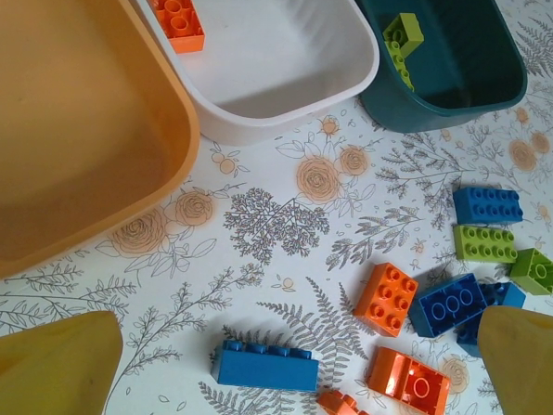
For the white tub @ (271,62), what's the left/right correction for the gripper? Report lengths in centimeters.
Left by 2.2 cm.
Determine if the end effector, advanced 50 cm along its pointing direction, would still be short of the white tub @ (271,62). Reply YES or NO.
NO.
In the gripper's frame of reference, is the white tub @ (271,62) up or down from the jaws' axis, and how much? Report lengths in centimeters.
Up by 3.5 cm.
